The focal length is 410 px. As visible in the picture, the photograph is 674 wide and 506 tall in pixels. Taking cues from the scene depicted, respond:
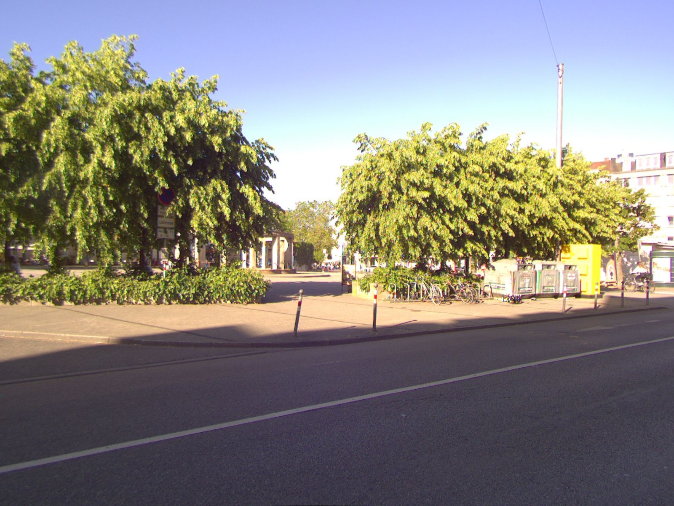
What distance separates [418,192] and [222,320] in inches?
343

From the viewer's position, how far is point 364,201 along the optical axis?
669 inches

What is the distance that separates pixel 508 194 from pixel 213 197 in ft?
41.2

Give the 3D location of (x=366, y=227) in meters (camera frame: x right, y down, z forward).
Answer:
(1.15, -0.96, 16.43)

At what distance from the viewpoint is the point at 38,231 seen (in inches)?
455

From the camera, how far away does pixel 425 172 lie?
53.4 ft

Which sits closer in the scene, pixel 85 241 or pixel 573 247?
pixel 85 241

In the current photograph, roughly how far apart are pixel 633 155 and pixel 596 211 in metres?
63.6

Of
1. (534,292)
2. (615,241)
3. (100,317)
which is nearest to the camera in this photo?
(100,317)

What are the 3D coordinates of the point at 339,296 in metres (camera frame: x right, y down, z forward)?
(0.07, 1.63, 16.23)

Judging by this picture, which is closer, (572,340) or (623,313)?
(572,340)

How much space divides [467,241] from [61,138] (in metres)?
14.5

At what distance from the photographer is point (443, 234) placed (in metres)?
15.9

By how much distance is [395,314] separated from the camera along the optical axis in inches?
464

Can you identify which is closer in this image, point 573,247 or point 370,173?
point 370,173

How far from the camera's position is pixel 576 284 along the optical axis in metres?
20.2

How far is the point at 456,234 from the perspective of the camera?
1756 cm

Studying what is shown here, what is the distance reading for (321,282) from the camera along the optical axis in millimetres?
23839

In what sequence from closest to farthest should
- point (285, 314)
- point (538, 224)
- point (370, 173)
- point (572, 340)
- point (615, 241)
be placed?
point (572, 340) → point (285, 314) → point (370, 173) → point (538, 224) → point (615, 241)

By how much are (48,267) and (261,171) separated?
7774mm

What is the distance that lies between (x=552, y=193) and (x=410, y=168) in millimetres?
8299

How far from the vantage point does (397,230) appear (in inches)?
636

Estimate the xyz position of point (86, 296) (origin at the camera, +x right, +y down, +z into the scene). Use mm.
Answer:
(-7846, 1301, 12645)
